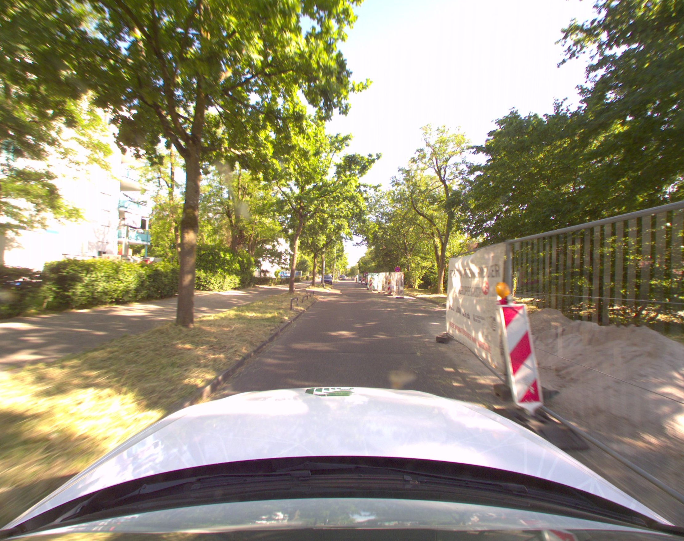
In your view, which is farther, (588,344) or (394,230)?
(394,230)

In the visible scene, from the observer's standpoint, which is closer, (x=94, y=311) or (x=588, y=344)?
(x=588, y=344)

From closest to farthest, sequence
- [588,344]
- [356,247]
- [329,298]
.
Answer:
[588,344] < [329,298] < [356,247]

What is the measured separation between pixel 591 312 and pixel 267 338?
11.2 meters

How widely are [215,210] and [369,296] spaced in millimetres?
13131

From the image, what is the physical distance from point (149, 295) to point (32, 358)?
8.77m

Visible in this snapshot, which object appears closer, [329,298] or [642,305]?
[642,305]

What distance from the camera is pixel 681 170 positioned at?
7465 millimetres

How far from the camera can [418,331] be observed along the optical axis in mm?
8395

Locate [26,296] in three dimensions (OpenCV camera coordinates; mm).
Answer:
(-8057, 655, 7161)

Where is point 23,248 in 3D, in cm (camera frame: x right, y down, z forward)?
(-1549, -107, 1368)

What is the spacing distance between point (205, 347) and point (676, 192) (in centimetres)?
1126

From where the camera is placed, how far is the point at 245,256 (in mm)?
25215

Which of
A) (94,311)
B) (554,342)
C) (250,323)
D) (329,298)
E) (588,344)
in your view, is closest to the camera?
(588,344)

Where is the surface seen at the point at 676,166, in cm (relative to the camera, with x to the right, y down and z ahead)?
(850, -262, 815)

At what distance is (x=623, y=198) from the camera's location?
870 cm

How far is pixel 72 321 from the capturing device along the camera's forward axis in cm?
715

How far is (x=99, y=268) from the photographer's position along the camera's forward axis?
917cm

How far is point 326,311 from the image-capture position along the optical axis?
42.4ft

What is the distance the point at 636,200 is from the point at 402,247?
3390 centimetres

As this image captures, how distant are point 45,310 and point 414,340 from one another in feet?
34.6

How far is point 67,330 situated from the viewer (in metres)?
6.15

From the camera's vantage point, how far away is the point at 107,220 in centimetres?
2527
